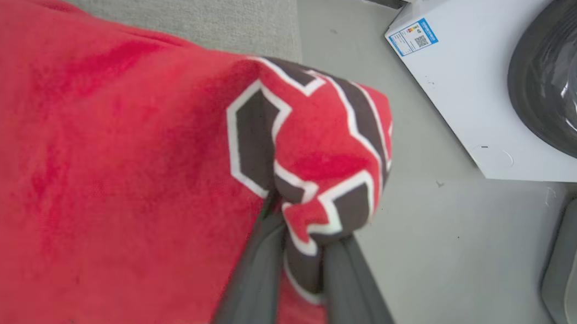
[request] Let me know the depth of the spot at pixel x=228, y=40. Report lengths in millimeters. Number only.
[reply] 168
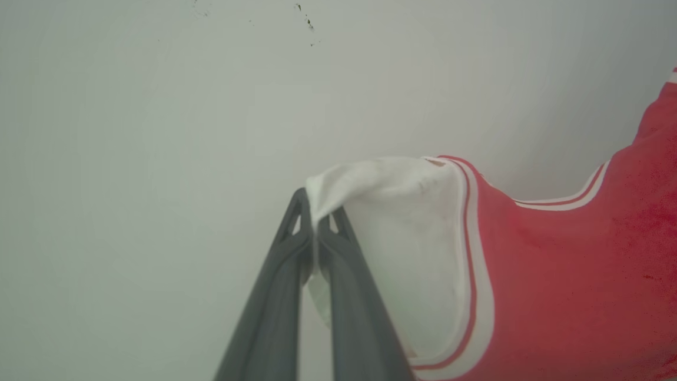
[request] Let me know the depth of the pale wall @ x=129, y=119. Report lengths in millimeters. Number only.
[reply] 288
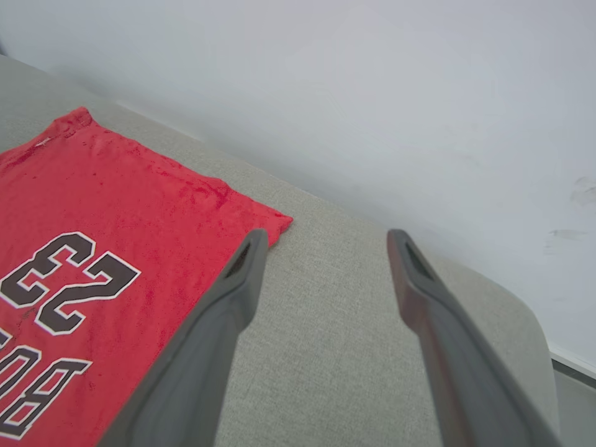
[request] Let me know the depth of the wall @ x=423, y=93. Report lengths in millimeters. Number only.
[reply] 417
